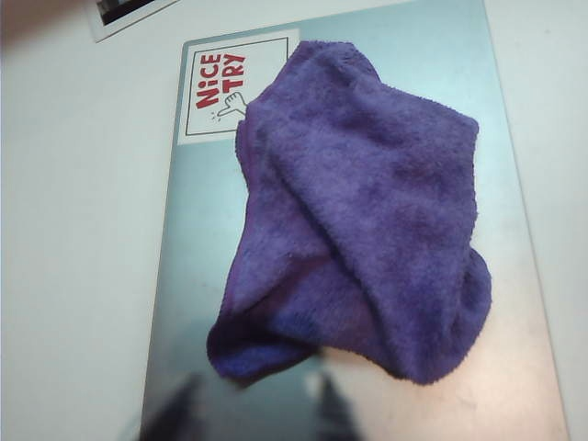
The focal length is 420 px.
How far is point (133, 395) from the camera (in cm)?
27.1
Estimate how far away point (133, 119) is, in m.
0.355
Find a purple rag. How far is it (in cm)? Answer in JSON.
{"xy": [356, 261], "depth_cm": 19.2}
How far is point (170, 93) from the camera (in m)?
0.357
